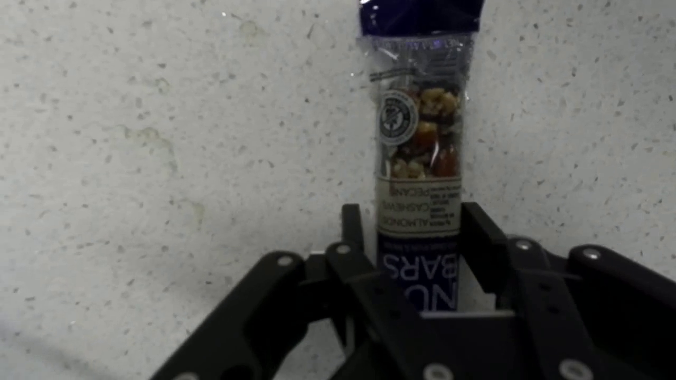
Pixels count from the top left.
1. Need to know how much deeper pixel x=47, y=272 is than the nut bar @ x=420, y=206. Give it in cm. A rough figure will do.
3 cm
2. Estimate how far pixel x=20, y=48 lies from pixel x=517, y=179 in the physical scene.
1) 21 cm
2) 10 cm
3) 5 cm
4) 2 cm
1
3. Along the viewing direction, how far away is pixel x=114, y=196?
1) 8 cm
2) 36 cm
3) 17 cm
4) 4 cm
3
4. From this vantage point, how far off is pixel x=9, y=78?
1) 32 cm
2) 16 cm
2
5. Compute the norm of the vector from the nut bar @ x=420, y=206 to pixel x=47, y=154.
1) 8 cm
2) 2 cm
3) 4 cm
4) 16 cm
4
